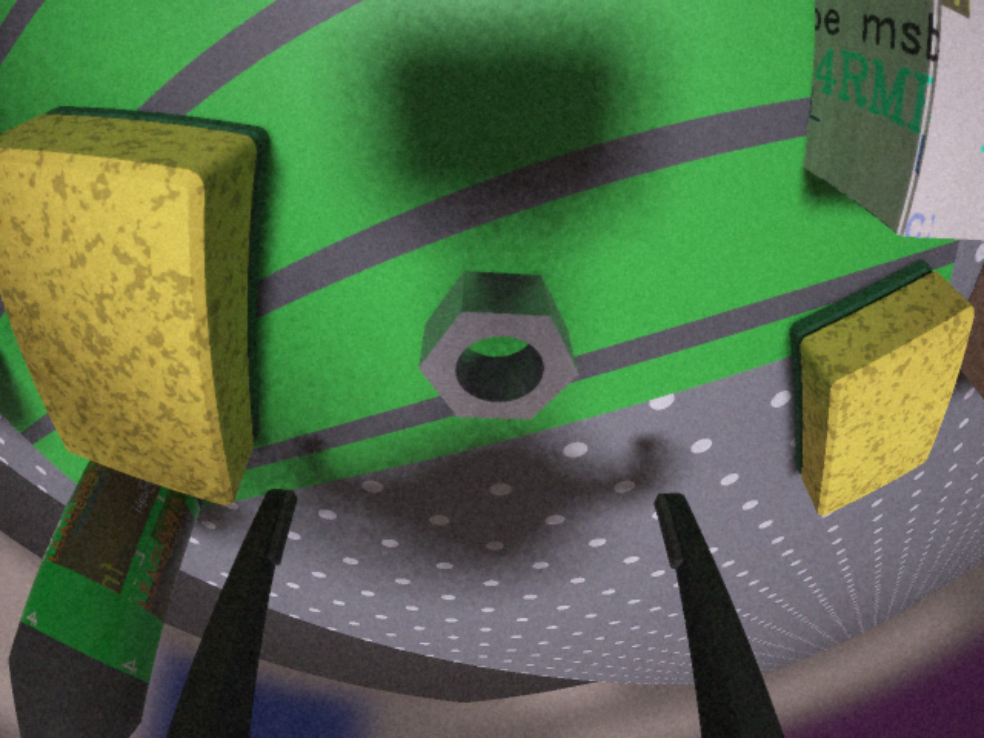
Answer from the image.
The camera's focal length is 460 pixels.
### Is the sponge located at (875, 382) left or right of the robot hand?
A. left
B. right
B

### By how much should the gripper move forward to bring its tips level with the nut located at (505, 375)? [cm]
2.0 cm

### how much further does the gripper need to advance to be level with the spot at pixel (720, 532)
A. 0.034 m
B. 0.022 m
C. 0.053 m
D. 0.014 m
A

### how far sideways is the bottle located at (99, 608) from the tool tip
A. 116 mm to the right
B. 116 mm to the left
B

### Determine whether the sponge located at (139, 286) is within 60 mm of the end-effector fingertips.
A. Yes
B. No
B

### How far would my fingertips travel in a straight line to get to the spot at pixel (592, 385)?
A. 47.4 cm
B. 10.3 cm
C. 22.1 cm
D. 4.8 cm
D

